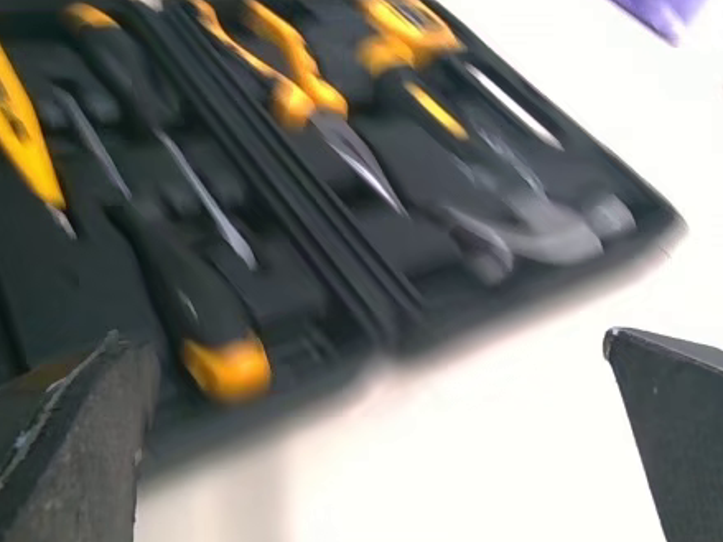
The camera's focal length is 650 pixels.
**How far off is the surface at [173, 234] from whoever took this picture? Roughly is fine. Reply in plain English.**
From the lens, the surface at [173, 234] is about 219 mm away.

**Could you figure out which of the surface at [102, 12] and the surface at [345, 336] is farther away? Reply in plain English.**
Of the surface at [102, 12] and the surface at [345, 336], the camera is farther from the surface at [102, 12].

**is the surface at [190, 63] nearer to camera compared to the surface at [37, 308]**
no

